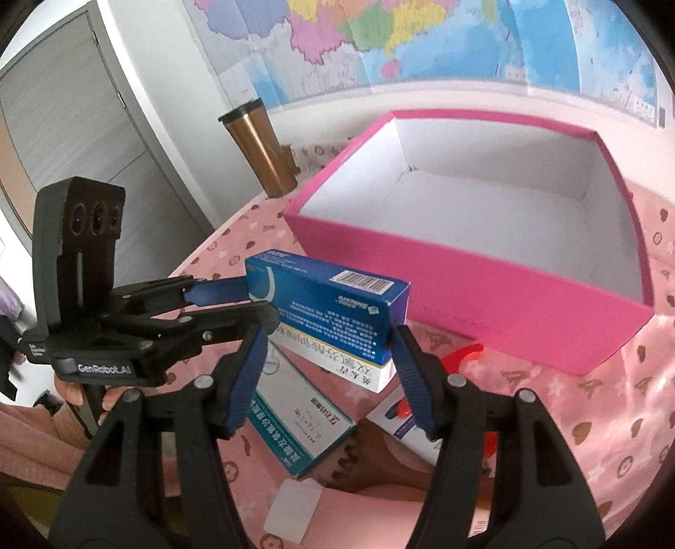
> How far off is pixel (165, 102) from whoever took this picture (mm)? Number only.
821
> Taking 300 millimetres as the threshold, is pixel (446, 309) beyond it from the camera? Return a boolean.
false
> From this vantage point, how far off is pixel (330, 308) (mm)? Number only.
127
> What is the range offset of pixel (205, 191) behind pixel (300, 351) (mm)? Number only.
1107
> i need the depth for pixel (309, 271)
I need it in mm. Number only.
138
> What's the camera depth reading for pixel (395, 226) (mm)? Number only.
312
> Estimate the true distance between pixel (330, 308) and pixel (165, 102). I need it in mm. Number only.
1251
> Determine the distance from pixel (309, 271) to pixel (205, 191). I need it in mm. Number only.
1356
